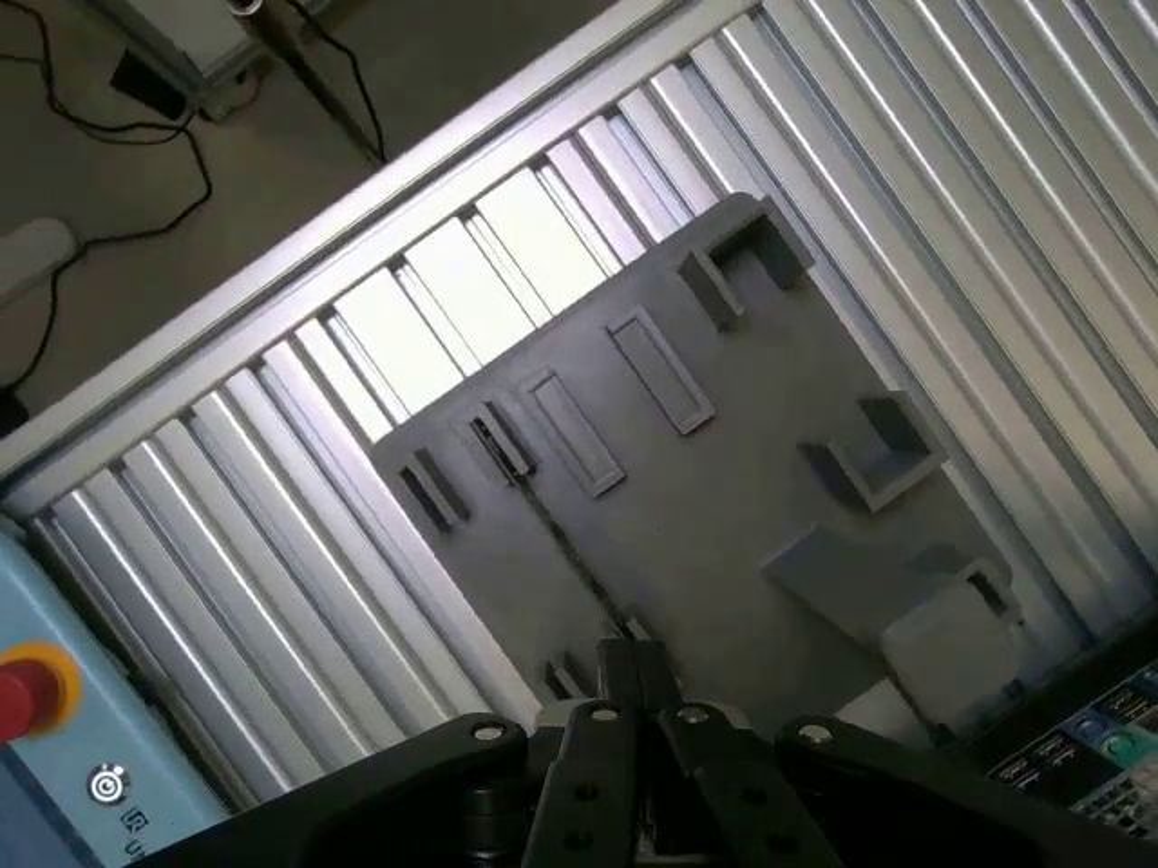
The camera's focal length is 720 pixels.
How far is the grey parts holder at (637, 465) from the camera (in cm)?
32.4
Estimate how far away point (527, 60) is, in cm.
111.8
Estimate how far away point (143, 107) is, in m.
1.163
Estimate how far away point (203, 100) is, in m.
1.105
